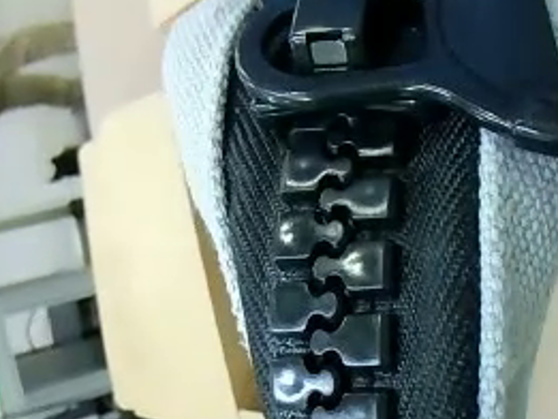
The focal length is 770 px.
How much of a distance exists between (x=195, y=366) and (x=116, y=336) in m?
0.130

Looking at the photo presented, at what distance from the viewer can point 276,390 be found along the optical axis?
3.26 inches

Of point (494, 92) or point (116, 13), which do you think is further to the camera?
point (116, 13)

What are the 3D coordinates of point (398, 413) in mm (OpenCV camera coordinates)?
(12, 21, 77)

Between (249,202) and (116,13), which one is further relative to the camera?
(116,13)

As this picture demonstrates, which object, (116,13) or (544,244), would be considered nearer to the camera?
(544,244)

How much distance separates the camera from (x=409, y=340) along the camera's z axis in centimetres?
7.8

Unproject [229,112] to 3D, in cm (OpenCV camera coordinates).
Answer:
(-0.6, -1.2, 9.4)

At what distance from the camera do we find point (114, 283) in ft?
2.142

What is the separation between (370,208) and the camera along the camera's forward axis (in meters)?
0.081

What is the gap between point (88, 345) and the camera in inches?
92.11

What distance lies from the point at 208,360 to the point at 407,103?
47.8 cm

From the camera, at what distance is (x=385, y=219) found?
8.0 cm

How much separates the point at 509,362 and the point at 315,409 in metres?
0.021

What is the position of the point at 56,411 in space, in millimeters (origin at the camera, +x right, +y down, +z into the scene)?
(-666, 569, 2183)

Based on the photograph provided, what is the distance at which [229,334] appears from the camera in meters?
0.533

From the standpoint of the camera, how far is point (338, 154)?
8.5 centimetres

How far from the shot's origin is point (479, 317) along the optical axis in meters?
0.079

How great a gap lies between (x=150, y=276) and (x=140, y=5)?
28.5 centimetres

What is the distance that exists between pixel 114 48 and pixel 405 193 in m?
0.747
